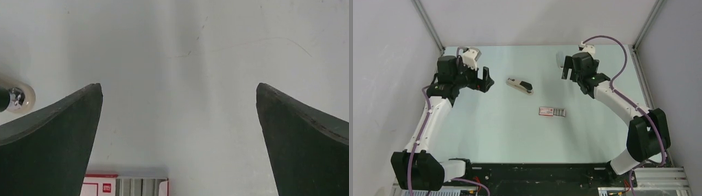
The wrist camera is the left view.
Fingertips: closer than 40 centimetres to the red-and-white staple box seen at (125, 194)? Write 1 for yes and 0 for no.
1

